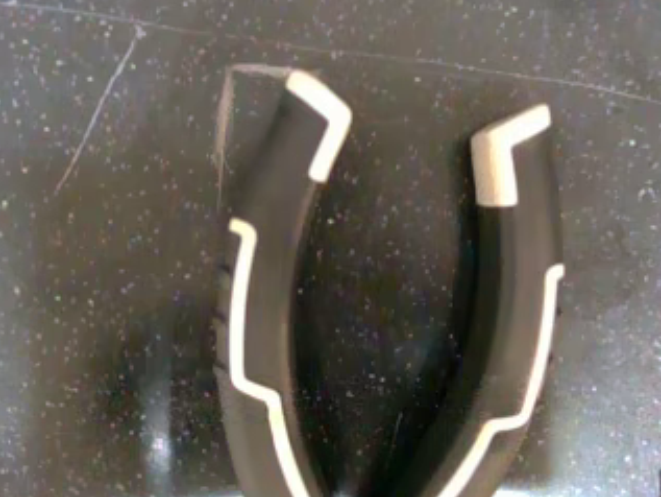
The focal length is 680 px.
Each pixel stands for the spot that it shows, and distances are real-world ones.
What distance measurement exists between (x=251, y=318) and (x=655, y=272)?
7.7 centimetres

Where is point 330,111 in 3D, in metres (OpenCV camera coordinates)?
(0.000, -0.021, 0.107)

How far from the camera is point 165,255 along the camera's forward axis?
121 millimetres

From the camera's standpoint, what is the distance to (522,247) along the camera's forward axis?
0.11m

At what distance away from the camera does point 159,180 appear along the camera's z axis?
4.73 inches

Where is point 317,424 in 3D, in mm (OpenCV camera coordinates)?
(-2, 33, 125)

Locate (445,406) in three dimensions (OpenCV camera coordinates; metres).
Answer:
(0.020, 0.028, 0.119)

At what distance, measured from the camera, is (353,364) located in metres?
0.12

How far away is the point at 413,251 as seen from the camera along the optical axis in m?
0.12

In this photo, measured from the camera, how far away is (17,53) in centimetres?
11.7

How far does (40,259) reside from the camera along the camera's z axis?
12.0 cm

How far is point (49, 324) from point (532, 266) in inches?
3.35

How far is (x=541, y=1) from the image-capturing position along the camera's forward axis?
0.12 meters

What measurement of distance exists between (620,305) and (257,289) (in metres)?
0.07

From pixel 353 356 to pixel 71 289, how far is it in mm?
53

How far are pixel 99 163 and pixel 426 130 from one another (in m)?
0.06

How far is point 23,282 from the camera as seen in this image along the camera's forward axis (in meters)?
0.12
